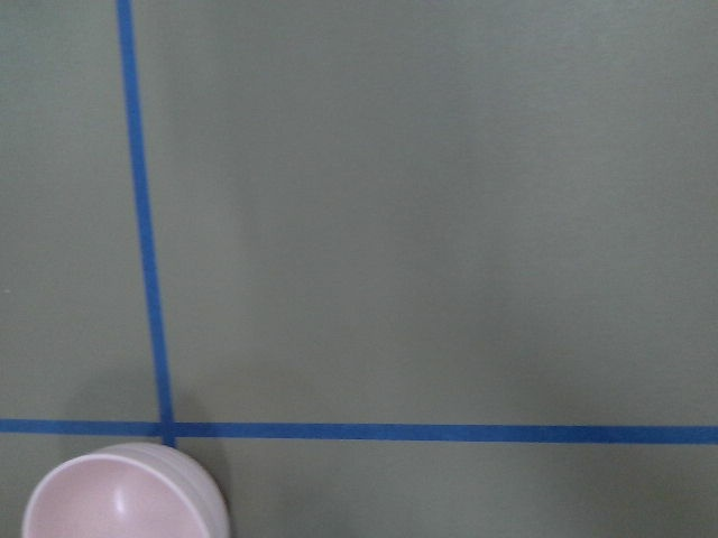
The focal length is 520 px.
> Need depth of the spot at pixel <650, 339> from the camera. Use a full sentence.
The distance between the camera and the spot at pixel <650, 339> comes out to 0.271 m.
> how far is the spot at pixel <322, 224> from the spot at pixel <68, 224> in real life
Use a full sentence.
Measured in 3D, the distance from the spot at pixel <68, 224> to the spot at pixel <322, 224> is 0.170 m.
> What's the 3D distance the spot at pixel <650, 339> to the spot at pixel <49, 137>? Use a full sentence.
The spot at pixel <650, 339> and the spot at pixel <49, 137> sit about 0.374 m from each other.
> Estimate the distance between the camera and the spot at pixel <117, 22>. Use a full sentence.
The range from the camera to the spot at pixel <117, 22> is 0.311 m.
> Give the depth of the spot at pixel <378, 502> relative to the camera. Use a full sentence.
The depth at the spot at pixel <378, 502> is 0.313 m.
